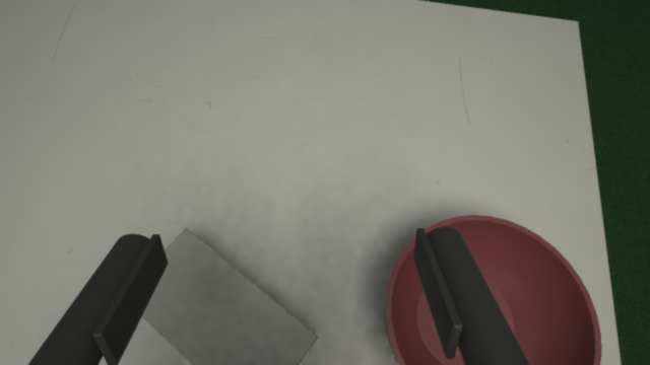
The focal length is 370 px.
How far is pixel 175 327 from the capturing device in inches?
7.64

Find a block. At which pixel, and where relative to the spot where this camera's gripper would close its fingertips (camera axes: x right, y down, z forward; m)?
(220, 311), offset (-0.044, 0.049, 0.086)

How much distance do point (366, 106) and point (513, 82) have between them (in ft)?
0.389

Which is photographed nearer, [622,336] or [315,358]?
[315,358]

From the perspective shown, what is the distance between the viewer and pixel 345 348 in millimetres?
216

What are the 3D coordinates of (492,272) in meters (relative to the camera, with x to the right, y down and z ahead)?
(0.101, 0.054, 0.226)

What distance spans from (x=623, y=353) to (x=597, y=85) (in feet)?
2.701

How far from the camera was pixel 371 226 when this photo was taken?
0.805 feet

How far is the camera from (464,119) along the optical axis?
0.279m

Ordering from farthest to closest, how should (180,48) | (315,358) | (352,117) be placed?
(180,48) > (352,117) > (315,358)

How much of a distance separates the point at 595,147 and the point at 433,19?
110.7 centimetres

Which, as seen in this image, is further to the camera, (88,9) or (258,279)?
(88,9)

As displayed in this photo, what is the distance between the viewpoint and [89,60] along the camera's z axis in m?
0.297

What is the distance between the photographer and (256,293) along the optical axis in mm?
201

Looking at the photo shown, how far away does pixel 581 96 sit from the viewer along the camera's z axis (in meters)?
0.288

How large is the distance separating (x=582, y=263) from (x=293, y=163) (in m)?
0.198

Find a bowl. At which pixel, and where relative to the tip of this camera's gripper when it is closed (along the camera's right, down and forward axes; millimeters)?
[518,287], offset (124, 43, 109)

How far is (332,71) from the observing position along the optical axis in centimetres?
29.5

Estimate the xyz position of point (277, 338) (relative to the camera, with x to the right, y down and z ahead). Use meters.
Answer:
(-0.024, 0.080, 0.193)
